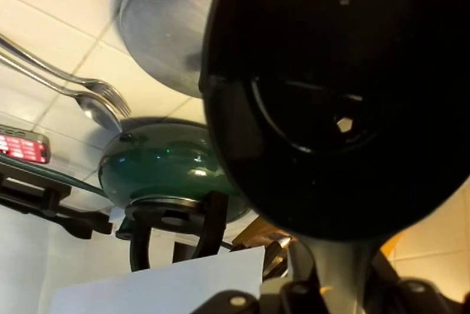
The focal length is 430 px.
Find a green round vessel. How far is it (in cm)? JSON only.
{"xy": [159, 163], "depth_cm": 52.7}
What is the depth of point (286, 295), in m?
0.123
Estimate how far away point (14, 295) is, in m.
0.892
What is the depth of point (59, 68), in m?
0.448
